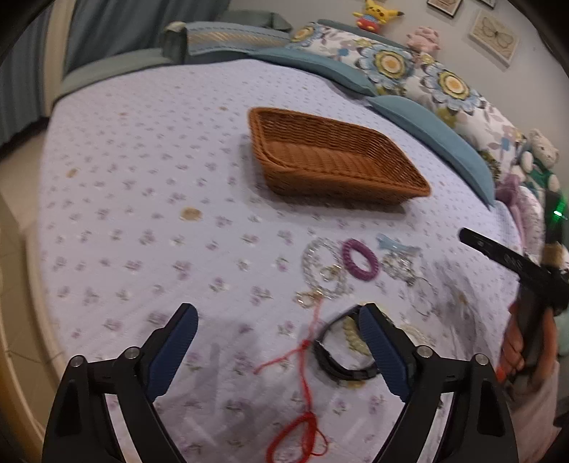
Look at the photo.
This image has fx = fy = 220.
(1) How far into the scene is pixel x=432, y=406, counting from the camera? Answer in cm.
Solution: 3.9 cm
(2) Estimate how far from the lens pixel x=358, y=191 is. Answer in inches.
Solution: 11.7 in
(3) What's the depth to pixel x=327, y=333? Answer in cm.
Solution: 18.3 cm
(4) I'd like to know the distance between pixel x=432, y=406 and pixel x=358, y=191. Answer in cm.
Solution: 28.6 cm
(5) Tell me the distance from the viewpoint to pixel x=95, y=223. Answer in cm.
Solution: 17.8 cm
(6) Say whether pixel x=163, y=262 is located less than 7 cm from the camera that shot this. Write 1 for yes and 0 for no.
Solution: 0
